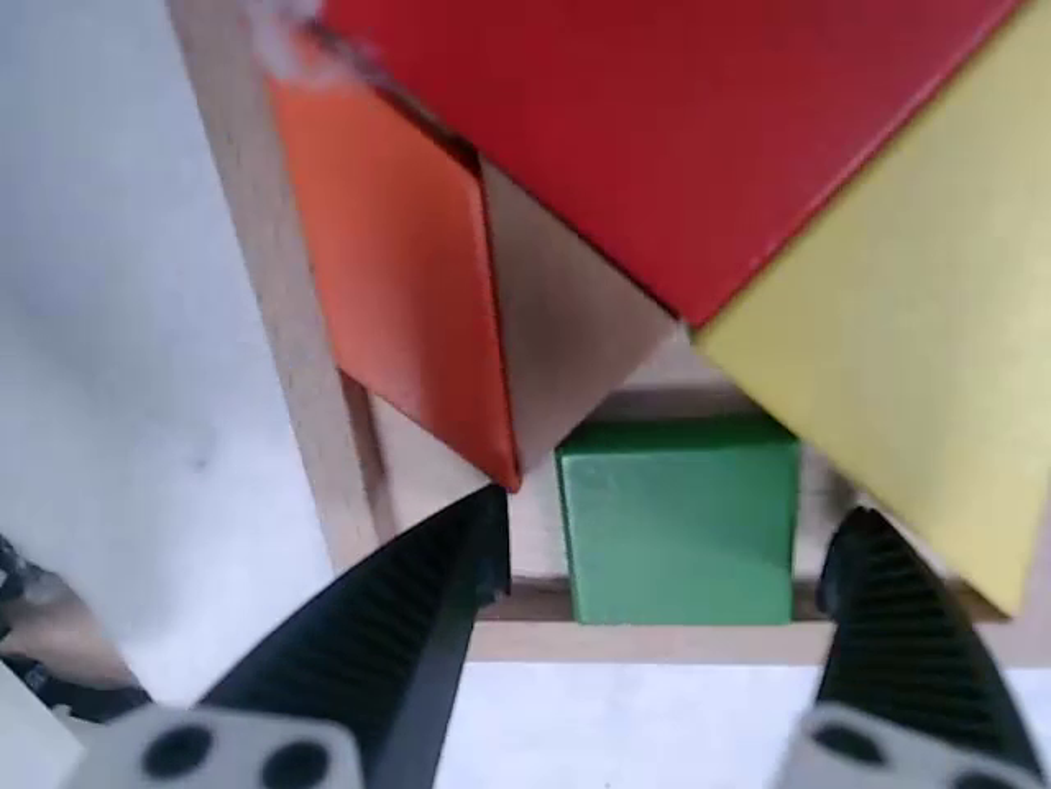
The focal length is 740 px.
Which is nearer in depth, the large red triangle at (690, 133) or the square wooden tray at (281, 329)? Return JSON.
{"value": "large red triangle"}
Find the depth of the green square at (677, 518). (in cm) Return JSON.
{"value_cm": 12.6}
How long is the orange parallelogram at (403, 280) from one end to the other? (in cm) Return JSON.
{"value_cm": 5.6}
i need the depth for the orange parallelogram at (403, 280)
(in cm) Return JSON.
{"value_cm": 11.1}
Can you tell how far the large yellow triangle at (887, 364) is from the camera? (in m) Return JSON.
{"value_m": 0.109}
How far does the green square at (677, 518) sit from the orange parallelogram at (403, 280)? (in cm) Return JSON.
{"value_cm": 6.0}
